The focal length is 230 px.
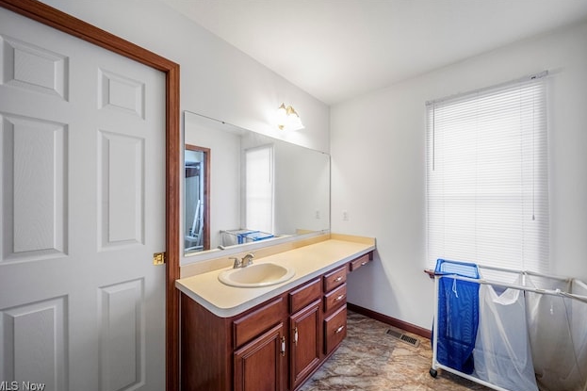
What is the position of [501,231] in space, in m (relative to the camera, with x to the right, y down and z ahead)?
(1.64, 0.28, 1.77)

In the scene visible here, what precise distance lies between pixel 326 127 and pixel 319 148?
31cm

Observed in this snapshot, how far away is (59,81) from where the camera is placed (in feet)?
3.56

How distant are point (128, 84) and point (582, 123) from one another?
288 cm

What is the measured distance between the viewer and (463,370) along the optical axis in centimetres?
157

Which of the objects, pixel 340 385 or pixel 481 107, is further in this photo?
pixel 481 107

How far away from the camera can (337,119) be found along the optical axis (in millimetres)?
2792

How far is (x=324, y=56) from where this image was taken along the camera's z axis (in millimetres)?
1901

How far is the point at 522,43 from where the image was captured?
1718mm

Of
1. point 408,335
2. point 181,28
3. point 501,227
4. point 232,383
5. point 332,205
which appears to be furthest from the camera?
point 332,205

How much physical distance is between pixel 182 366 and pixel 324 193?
6.76ft

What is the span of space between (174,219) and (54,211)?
523mm

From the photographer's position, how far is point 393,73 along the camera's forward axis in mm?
2167

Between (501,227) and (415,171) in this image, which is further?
(415,171)

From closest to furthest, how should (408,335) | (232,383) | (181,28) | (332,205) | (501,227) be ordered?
(232,383) → (181,28) → (501,227) → (408,335) → (332,205)

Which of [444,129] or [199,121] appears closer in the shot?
[199,121]

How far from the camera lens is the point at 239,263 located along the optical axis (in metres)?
1.67

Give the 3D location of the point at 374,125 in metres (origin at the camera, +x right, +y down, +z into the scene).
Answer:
(0.89, -0.76, 2.47)

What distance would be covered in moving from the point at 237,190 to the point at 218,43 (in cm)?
110

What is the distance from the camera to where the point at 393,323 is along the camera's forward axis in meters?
2.32

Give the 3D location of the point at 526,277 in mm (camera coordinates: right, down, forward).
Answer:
(1672, 589, 1617)

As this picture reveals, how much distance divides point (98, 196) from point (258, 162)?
1.12 metres

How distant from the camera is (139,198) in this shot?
52.3 inches
